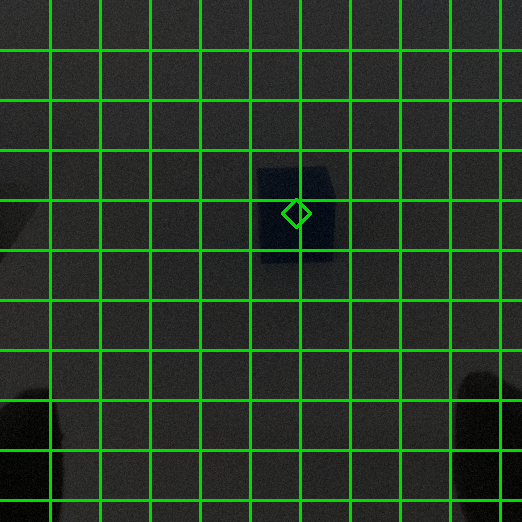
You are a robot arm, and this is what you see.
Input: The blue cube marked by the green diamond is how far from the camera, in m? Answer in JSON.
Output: {"value_m": 0.431}
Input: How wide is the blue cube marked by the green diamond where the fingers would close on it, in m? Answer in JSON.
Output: {"value_m": 0.050}
